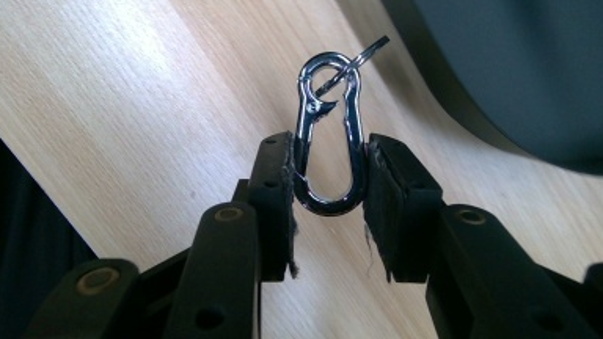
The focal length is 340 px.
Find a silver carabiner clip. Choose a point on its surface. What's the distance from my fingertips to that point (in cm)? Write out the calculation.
Where the fingertips would meet: at (329, 170), depth: about 11.2 cm
Silver carabiner clip: at (316, 107), depth: about 8.7 cm
Forward = object depth - fingertip depth = 8.7 - 11.2 = -2.5 cm
Right of the fingertips: about -0.5 cm
Down from the fingertips: about -1.7 cm
Total distance = sqrt(forward^2 + right^2 + down^2) = sqrt((-2.5)^2 + (-0.5)^2 + (-1.7)^2) = 3.1 cm
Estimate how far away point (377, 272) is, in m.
0.16
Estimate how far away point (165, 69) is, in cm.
14.0
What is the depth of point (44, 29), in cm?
13.6
